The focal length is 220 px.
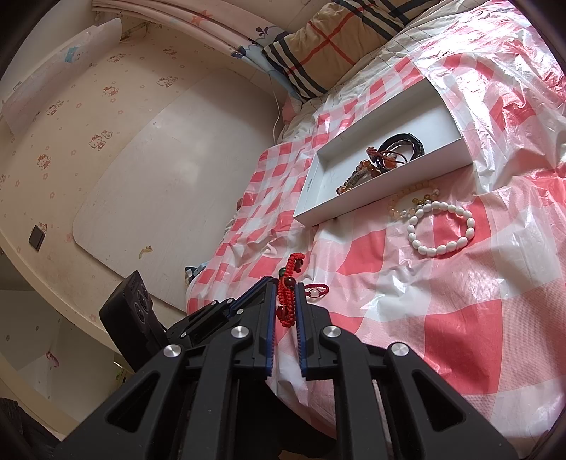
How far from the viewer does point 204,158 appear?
36.37 inches

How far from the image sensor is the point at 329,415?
12.3 cm

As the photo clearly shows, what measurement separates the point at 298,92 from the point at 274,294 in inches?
44.29

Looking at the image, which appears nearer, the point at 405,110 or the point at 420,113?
the point at 420,113

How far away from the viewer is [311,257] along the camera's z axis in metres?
0.276

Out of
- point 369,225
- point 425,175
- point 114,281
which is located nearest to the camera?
point 425,175

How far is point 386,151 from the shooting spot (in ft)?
0.883

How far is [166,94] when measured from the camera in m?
0.862

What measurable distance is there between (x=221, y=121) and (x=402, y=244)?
3.659 ft

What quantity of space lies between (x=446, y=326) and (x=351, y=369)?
90mm

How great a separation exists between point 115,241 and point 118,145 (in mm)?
447

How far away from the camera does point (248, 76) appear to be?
1132 millimetres

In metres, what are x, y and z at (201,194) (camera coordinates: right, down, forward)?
(-0.359, -0.185, 0.887)

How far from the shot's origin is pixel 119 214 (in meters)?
0.687

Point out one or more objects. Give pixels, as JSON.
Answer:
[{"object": "red cord bracelet", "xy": [286, 301]}]

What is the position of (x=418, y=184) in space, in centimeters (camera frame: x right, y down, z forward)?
(15.0, -5.9, 20.6)

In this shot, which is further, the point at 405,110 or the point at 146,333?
the point at 405,110

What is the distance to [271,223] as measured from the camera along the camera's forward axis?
510mm
